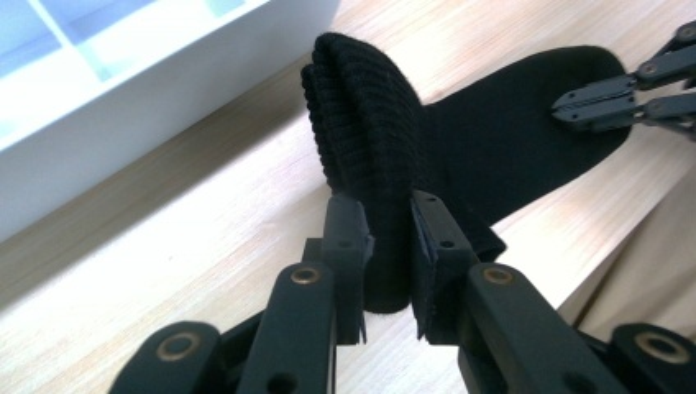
Depth of the white compartment tray at [163, 91] from the viewer in inches?
Approximately 4.8 inches
Depth of point [616, 28] from the viewer in inches?
Approximately 10.3 inches
Depth of the black sock at [491, 155] from the viewer in inches?
Approximately 8.4 inches
